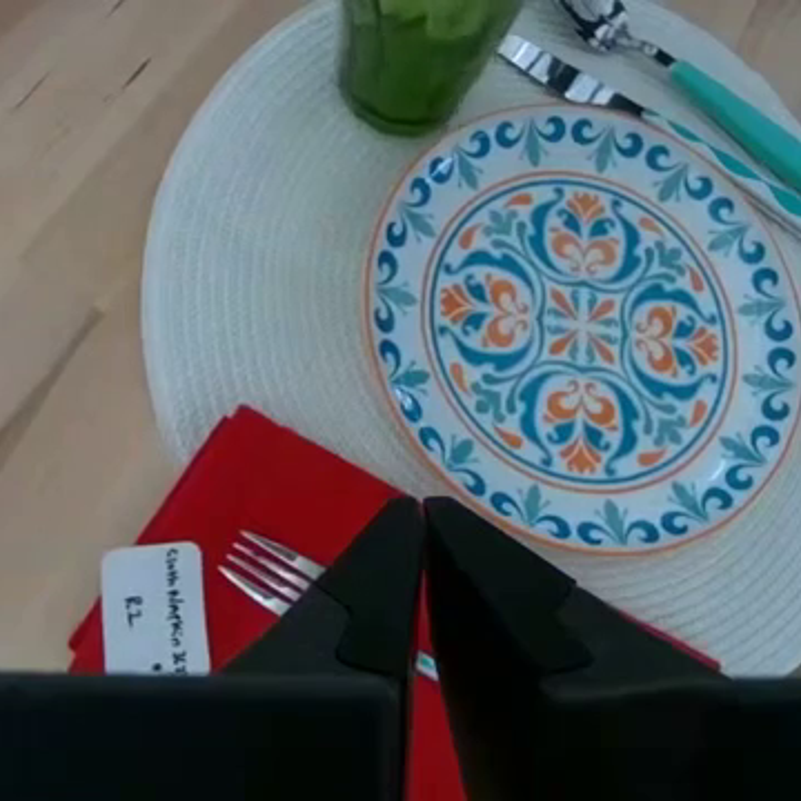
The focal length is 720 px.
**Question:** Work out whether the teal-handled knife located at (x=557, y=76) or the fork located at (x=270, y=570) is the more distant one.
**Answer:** teal-handled knife

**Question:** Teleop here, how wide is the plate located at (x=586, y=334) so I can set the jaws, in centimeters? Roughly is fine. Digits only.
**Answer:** 20

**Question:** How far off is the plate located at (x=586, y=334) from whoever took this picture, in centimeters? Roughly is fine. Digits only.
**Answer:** 32

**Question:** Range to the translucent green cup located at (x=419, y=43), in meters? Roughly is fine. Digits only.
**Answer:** 0.28

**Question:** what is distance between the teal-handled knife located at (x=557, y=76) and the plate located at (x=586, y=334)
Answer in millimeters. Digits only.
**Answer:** 135

